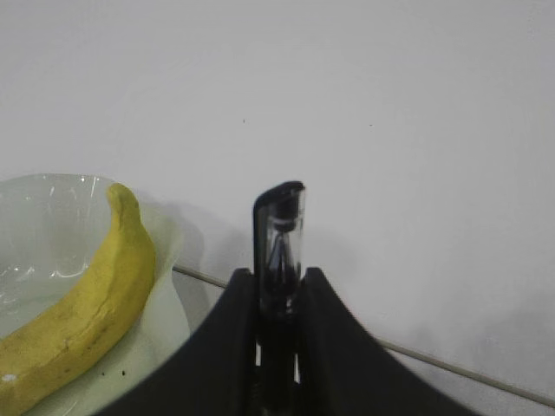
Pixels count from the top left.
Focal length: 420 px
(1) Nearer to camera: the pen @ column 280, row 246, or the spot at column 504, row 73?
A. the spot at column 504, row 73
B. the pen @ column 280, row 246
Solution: B. the pen @ column 280, row 246
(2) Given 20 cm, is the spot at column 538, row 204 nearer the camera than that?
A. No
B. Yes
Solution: A. No
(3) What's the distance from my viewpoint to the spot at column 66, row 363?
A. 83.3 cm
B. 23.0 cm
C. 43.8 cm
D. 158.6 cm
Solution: B. 23.0 cm
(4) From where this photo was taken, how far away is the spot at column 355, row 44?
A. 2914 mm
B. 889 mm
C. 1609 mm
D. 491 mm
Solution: D. 491 mm
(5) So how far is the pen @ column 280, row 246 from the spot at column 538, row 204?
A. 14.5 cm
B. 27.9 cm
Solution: B. 27.9 cm
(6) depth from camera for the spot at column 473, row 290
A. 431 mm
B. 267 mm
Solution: B. 267 mm
